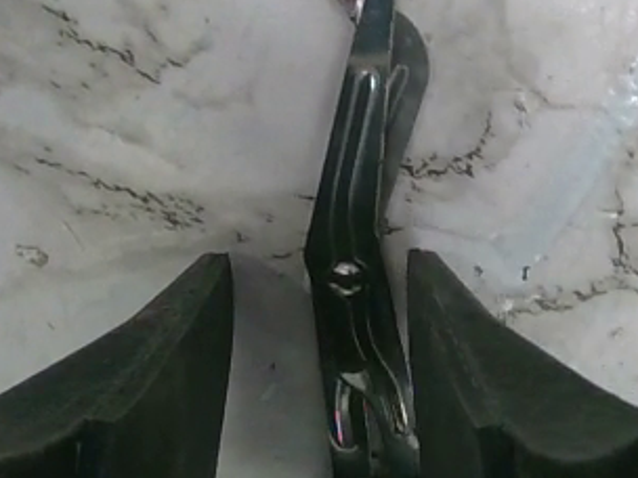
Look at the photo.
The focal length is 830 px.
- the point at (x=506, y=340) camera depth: 0.101m.
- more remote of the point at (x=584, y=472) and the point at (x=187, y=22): The point at (x=187, y=22).
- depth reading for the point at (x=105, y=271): 0.156m.
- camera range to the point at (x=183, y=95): 0.145m.
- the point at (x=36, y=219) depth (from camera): 0.153m.
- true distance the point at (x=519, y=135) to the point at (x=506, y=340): 0.056m.
